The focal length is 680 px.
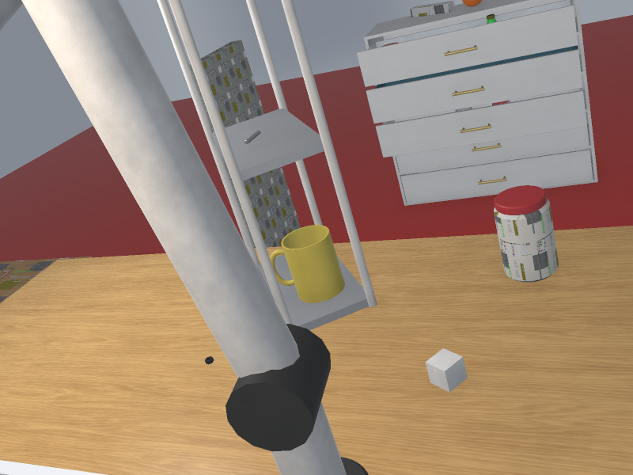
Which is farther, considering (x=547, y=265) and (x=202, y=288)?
(x=547, y=265)

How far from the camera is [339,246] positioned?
4.669 ft

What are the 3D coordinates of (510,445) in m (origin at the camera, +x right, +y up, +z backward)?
(0.233, -0.250, -0.818)

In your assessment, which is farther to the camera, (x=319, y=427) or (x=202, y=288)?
(x=319, y=427)

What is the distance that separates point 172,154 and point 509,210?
0.64 meters

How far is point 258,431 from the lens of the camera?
69.1 centimetres

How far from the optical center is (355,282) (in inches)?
48.71

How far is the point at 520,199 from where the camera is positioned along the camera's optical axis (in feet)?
3.52

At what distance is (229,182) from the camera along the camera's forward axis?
133.5cm

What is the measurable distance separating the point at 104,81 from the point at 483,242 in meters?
0.87

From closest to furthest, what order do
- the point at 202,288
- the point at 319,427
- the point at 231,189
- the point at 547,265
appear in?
1. the point at 202,288
2. the point at 319,427
3. the point at 547,265
4. the point at 231,189

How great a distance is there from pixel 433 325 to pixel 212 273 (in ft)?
1.77

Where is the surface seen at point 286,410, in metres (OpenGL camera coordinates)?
(-0.030, -0.170, -0.670)

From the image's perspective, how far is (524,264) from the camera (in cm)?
109.5

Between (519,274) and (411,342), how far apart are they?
0.22 meters

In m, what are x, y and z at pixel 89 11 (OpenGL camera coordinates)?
(-0.181, 0.180, -0.542)

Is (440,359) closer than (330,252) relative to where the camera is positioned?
Yes

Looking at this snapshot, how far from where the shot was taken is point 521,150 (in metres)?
2.73

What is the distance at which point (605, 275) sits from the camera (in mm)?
1073

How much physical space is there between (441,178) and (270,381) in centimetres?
233.7

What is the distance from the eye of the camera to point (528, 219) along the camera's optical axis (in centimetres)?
105.6

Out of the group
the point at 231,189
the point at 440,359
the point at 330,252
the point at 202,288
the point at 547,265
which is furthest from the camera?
the point at 231,189

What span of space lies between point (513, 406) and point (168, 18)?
2.808 feet
